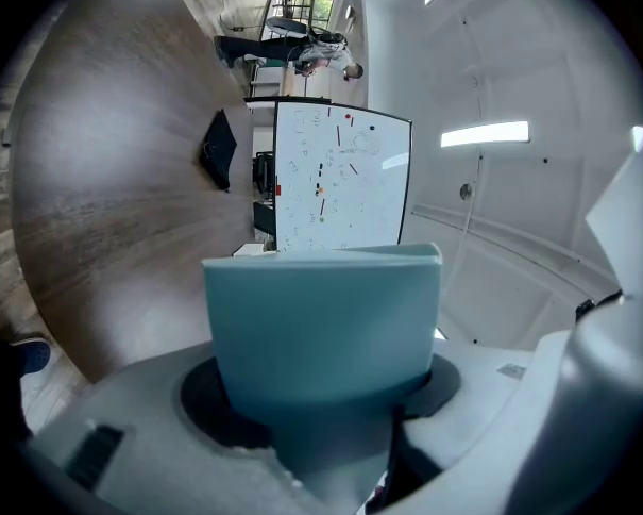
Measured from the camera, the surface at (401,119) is 81.3 centimetres away.
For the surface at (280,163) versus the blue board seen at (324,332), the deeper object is the surface at (280,163).
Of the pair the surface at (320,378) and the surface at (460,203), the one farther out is the surface at (460,203).
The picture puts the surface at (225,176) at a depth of 38.5 centimetres.
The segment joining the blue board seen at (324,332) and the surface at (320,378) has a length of 2.2 centimetres.
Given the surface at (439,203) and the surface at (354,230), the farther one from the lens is the surface at (439,203).
